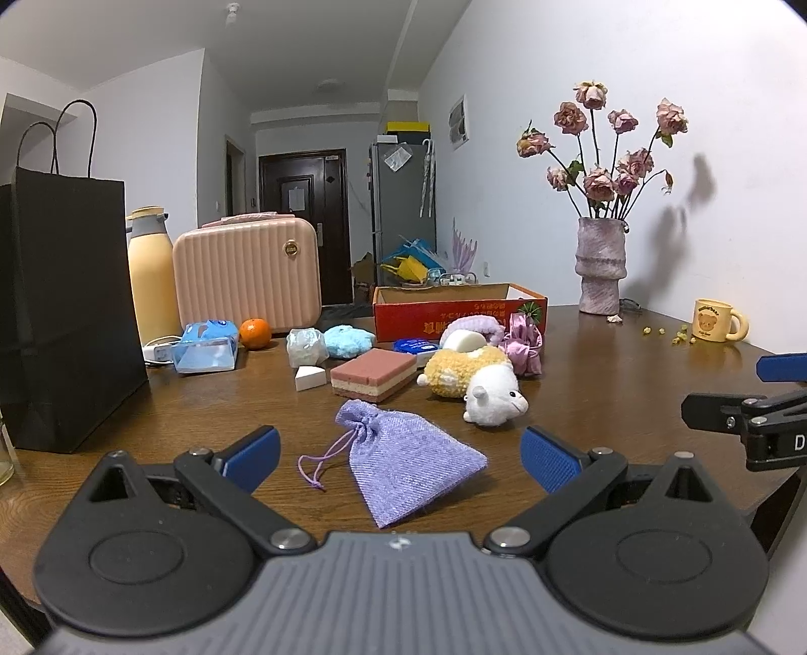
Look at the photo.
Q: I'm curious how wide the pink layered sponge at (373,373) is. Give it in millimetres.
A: Approximately 113 mm.
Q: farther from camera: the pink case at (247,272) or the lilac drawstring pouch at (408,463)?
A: The pink case.
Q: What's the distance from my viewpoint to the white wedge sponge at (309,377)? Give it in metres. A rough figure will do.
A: Approximately 0.48 m.
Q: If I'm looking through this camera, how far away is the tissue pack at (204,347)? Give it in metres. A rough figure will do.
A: Approximately 0.54 m.
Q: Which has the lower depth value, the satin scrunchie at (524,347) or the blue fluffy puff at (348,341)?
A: The satin scrunchie.
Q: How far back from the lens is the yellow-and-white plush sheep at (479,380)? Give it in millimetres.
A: Approximately 381 mm.
